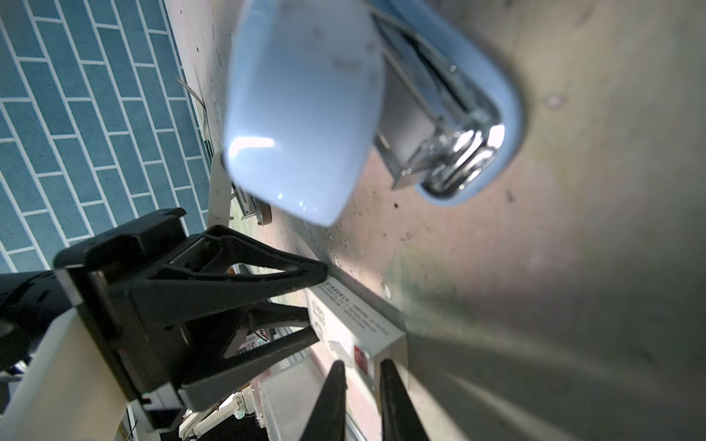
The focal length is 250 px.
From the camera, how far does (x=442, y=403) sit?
0.087m

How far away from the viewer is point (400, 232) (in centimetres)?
8.2

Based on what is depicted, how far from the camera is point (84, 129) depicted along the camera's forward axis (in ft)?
1.662

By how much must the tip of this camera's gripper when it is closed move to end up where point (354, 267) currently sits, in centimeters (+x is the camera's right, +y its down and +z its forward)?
(-0.1, -3.4, 2.0)

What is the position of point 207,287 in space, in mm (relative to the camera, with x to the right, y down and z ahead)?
(-65, 23, 107)

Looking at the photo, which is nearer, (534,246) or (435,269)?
(534,246)

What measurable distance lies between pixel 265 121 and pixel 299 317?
0.444ft

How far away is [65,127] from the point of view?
1.616 ft

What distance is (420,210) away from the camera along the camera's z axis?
7.2 centimetres

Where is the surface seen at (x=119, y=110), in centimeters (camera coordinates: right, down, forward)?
(-51.1, -24.1, 53.1)

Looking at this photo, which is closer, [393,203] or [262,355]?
[393,203]

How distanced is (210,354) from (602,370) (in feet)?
0.500

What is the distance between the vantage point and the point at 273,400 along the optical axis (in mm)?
200

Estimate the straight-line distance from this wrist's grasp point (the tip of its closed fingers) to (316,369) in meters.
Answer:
0.150

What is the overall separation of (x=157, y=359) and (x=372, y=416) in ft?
0.369

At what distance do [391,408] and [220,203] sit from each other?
0.620 feet

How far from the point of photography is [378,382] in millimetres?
92

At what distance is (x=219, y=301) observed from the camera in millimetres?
111

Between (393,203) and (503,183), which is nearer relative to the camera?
(503,183)

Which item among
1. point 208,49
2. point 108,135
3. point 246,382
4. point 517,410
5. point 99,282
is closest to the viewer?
point 517,410

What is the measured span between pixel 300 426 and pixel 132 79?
71.8cm

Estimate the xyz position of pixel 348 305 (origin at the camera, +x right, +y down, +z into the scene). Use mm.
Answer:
(-5, 31, 112)

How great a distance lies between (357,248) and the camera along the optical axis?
10.9 centimetres

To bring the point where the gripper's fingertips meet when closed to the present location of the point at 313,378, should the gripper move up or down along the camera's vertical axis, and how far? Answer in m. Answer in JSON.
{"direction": "down", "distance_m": 0.069}

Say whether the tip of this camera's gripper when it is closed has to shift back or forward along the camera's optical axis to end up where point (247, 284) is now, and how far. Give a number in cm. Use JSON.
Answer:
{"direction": "forward", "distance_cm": 1.9}

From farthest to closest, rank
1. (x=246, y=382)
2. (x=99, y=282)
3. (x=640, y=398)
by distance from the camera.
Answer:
(x=246, y=382), (x=99, y=282), (x=640, y=398)

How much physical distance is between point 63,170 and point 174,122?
8.62 inches
